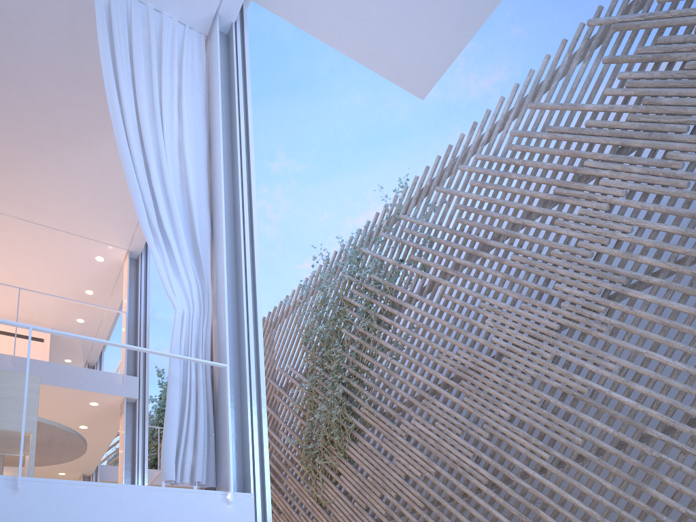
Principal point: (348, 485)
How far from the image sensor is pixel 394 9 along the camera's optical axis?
2.89 m

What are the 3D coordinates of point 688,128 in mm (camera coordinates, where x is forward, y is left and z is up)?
(2666, -1625, 1705)

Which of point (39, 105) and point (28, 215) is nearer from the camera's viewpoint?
point (39, 105)

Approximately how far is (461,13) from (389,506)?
421 cm

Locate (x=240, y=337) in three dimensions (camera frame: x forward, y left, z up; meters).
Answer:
(2.27, 0.43, 0.60)

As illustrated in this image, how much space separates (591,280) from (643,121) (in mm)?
800

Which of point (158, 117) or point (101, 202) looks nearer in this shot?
point (158, 117)

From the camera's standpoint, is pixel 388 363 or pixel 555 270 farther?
pixel 388 363

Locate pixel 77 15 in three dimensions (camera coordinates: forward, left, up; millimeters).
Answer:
(2594, 1253, 2183)

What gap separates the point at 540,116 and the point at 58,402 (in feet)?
11.7

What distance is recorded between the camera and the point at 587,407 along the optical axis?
2963 millimetres

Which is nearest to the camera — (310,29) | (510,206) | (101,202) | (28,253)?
(310,29)

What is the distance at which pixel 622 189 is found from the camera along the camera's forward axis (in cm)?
288

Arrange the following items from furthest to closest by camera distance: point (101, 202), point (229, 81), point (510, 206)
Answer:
point (101, 202) → point (510, 206) → point (229, 81)

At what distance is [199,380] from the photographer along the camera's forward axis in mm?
2177

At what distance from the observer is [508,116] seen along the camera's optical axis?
3.65m

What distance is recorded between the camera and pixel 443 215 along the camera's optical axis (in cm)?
395

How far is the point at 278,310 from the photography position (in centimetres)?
563

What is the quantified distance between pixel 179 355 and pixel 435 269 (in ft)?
8.28

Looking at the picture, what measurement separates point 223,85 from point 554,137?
1877 mm

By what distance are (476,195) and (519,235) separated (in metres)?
0.54

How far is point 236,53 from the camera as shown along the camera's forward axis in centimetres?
265

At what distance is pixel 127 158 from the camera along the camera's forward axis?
2278mm
